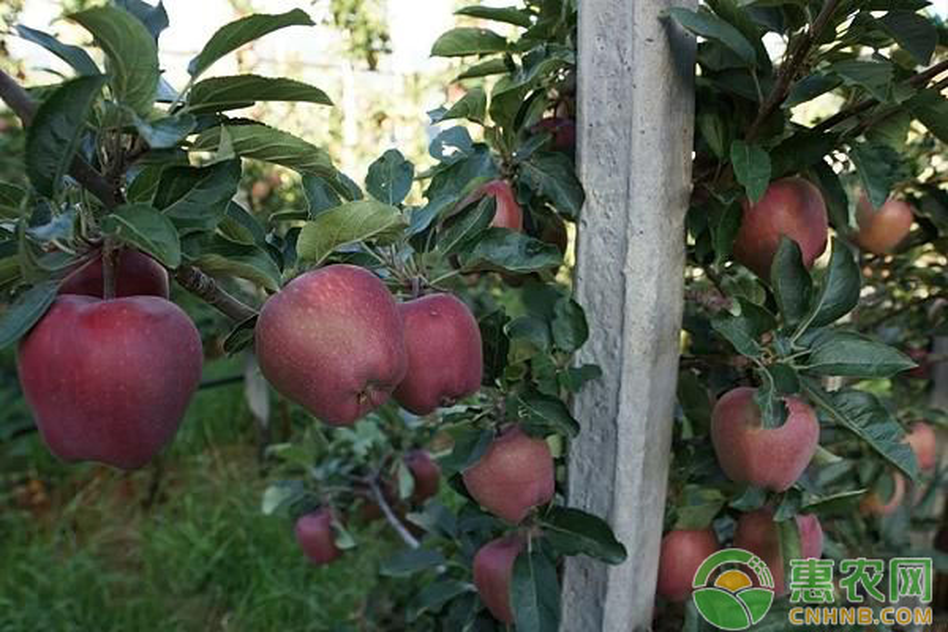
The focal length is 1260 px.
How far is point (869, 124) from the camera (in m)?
0.759
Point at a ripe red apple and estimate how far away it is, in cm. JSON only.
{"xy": [109, 376], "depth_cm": 57.1}
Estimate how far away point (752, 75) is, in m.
0.719
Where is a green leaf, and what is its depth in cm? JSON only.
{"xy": [250, 92], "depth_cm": 61.3}
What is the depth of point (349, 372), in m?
0.612
